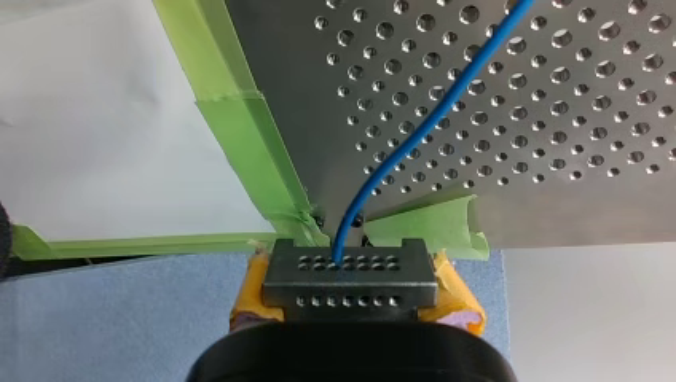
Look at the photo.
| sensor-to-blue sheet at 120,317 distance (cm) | 47 |
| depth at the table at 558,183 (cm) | 30 |
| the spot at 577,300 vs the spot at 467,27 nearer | spot at 467,27 |
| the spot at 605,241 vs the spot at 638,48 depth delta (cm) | 10 |
